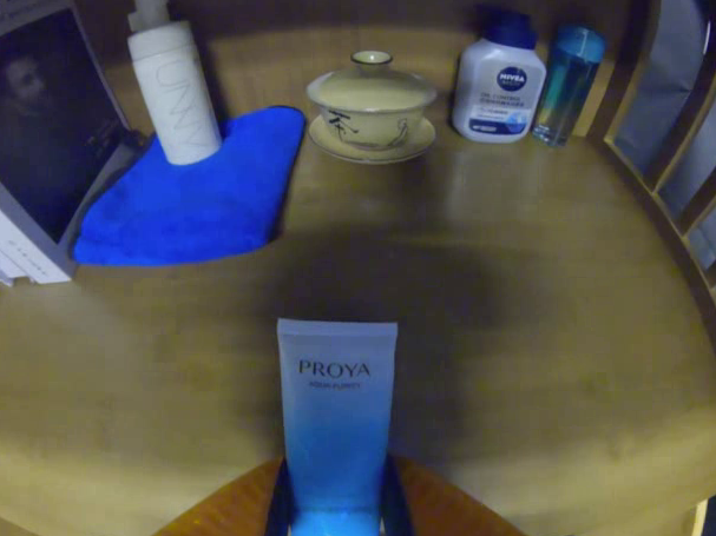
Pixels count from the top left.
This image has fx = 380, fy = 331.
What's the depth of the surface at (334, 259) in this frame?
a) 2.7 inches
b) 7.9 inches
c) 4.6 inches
b
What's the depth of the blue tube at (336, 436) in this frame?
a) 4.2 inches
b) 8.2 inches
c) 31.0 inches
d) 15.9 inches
a
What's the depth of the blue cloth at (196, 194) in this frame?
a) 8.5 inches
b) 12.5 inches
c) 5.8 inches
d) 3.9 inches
a
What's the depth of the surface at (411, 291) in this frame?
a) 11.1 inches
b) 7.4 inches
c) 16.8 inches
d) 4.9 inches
b
